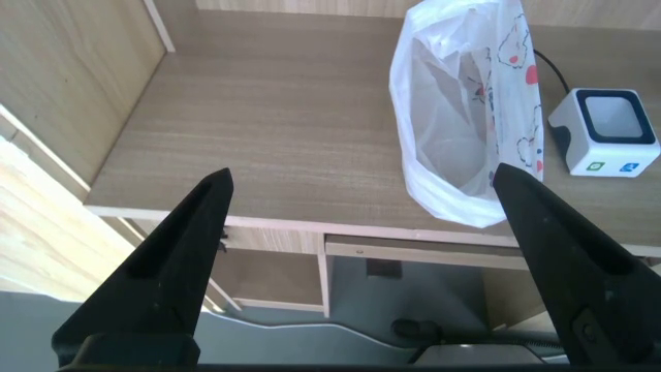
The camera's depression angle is 56°.
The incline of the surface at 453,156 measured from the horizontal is 13°.
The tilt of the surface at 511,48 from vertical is 16°.
